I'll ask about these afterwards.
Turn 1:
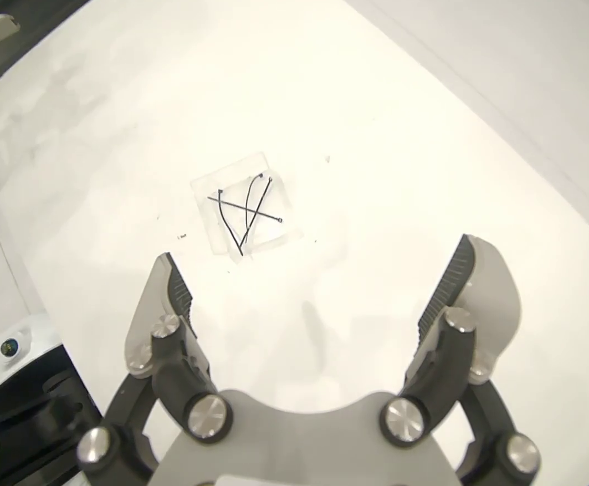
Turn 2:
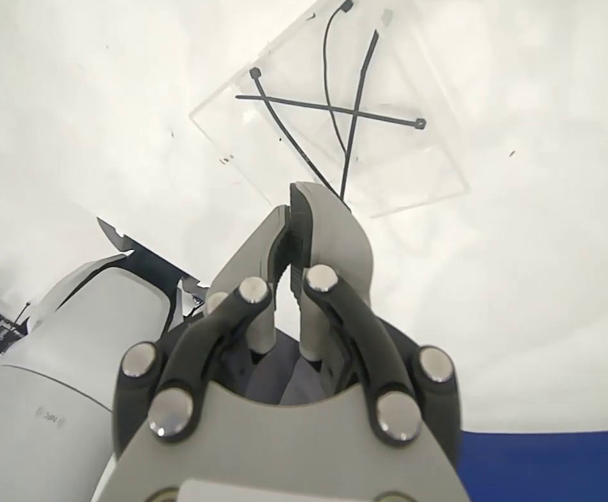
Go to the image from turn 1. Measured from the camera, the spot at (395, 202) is 31 cm away.
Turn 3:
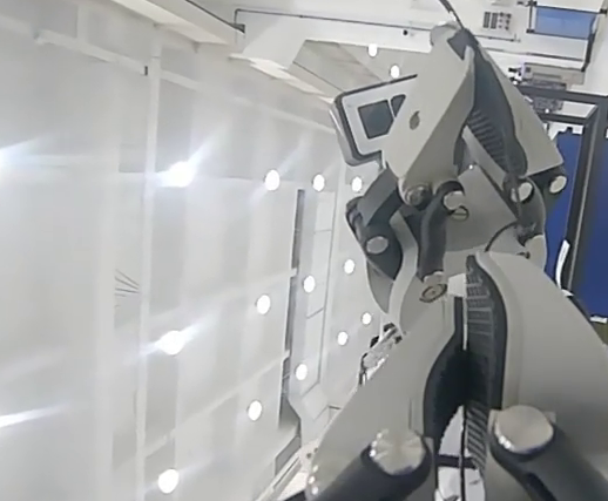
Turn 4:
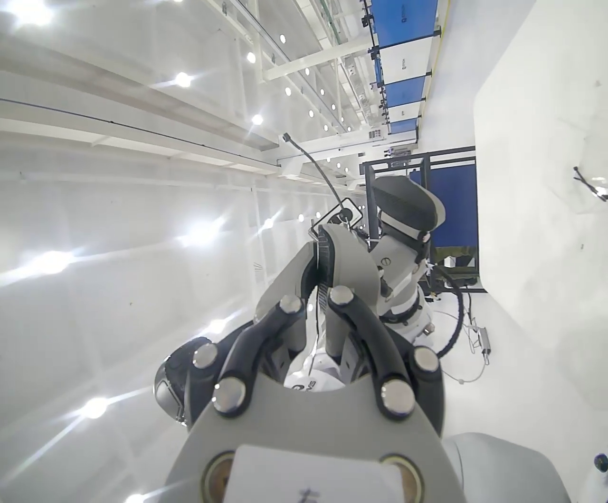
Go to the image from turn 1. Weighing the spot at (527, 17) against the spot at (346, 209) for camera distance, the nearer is the spot at (346, 209).
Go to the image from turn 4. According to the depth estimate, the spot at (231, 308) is 411 cm from the camera.
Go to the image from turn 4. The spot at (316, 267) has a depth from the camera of 12 cm.
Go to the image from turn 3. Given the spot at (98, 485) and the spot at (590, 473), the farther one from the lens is the spot at (98, 485).
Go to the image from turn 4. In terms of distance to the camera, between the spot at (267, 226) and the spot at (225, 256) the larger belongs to the spot at (267, 226).
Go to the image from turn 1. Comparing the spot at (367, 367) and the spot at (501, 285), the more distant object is the spot at (367, 367).
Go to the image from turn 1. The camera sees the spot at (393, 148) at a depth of 32 cm.
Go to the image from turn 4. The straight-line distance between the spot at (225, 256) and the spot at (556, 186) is 408 cm.
